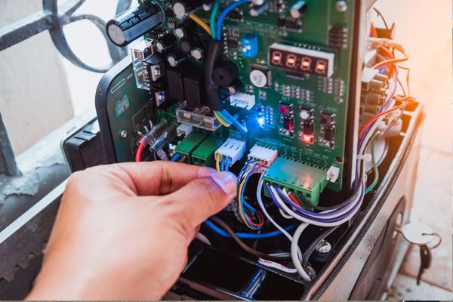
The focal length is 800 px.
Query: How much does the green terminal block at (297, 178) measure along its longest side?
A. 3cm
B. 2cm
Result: A
